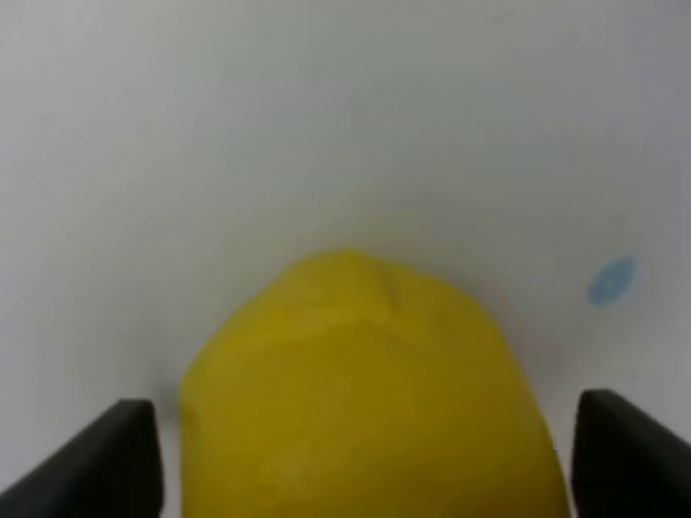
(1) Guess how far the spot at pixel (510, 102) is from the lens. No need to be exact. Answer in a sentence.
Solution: That's 0.13 metres.
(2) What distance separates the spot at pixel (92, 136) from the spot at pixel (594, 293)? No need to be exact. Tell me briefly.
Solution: Around 0.11 metres.
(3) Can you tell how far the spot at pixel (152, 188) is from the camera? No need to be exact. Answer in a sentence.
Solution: It's roughly 0.12 metres from the lens.
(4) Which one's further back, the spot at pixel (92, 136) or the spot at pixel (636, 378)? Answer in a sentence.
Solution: That would be the spot at pixel (636, 378).
